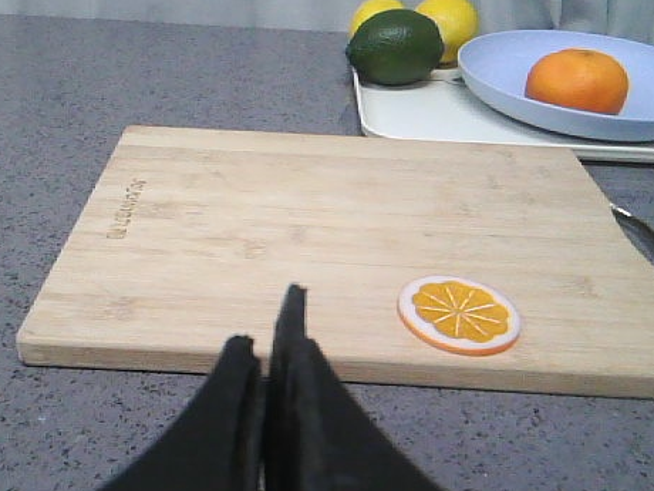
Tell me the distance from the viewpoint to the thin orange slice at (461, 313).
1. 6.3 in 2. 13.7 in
2
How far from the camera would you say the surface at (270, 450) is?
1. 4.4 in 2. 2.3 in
1
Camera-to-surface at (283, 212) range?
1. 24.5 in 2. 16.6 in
2
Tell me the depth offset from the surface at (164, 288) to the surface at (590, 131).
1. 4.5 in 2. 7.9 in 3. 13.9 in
2
